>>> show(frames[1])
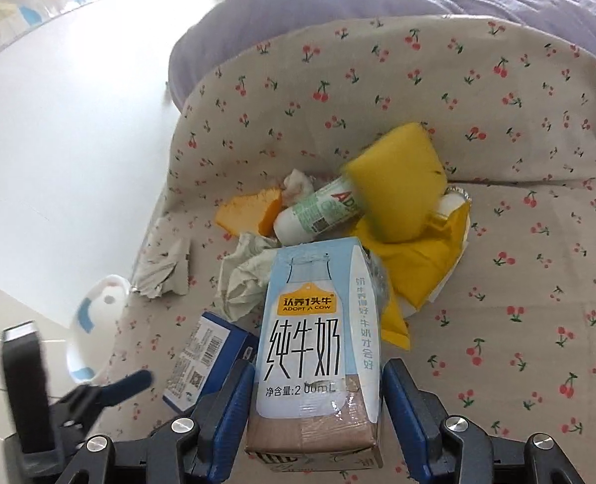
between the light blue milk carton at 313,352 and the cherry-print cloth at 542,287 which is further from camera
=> the cherry-print cloth
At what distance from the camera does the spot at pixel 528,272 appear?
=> 18.3 centimeters
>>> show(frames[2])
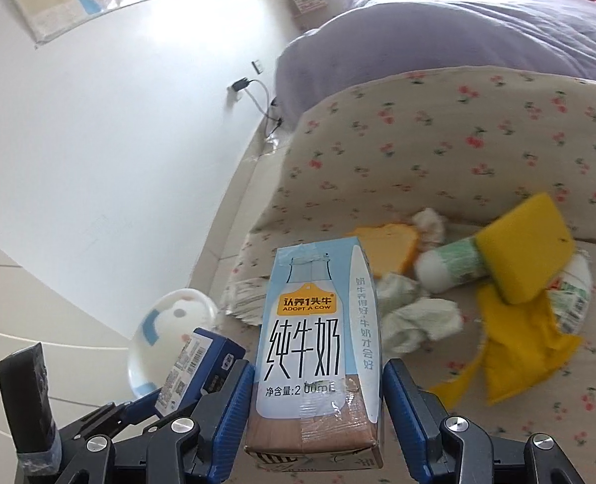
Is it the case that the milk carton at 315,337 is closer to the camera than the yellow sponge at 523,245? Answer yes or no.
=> yes
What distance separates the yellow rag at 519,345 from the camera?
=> 15.1 centimeters
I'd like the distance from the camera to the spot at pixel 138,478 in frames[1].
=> 5.5 centimeters
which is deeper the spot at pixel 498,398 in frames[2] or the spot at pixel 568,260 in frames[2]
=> the spot at pixel 568,260 in frames[2]
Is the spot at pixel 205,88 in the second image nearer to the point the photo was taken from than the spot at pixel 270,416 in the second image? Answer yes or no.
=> no
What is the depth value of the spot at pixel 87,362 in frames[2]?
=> 43.0 centimeters
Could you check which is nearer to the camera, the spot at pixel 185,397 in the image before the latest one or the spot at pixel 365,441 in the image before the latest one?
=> the spot at pixel 365,441 in the image before the latest one
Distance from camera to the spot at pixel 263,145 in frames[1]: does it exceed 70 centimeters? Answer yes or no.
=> no
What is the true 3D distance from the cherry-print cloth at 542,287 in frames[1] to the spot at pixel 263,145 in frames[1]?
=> 26.8 centimeters
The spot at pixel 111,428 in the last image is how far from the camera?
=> 18.6 centimeters
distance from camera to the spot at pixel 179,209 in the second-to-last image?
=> 41.2 centimeters
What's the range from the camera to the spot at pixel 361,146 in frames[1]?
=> 25.2 centimeters
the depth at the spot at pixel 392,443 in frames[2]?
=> 18.8 centimeters
